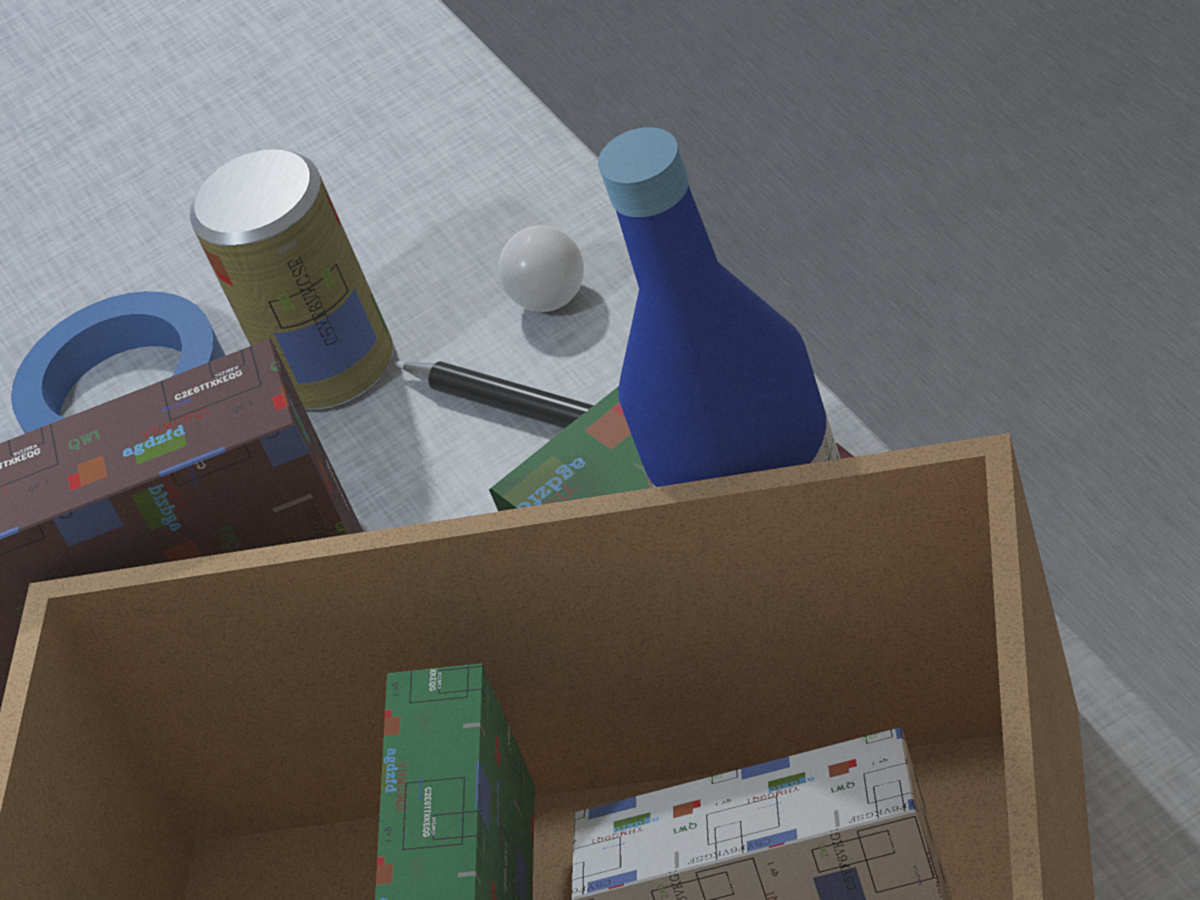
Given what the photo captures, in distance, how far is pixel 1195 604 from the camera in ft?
7.286

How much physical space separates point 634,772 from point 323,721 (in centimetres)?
13.4

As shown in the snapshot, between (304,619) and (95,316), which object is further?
(95,316)

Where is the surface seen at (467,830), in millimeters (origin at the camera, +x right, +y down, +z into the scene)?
(-49, 141, 1125)

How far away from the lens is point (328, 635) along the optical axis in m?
1.230

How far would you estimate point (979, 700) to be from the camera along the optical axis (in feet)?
4.075

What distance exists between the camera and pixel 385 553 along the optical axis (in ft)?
3.911

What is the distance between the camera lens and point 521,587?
3.948ft

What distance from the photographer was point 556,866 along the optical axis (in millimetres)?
1272

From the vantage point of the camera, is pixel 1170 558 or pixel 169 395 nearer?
pixel 169 395

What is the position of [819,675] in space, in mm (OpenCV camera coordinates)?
(89, 92, 1235)

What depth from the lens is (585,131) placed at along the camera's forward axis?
2.790 meters

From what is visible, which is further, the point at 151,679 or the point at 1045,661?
the point at 151,679

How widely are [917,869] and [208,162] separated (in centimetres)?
73.3

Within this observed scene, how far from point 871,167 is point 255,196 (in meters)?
1.276

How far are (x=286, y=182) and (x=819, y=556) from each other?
0.392 meters

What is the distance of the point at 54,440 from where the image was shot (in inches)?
49.23
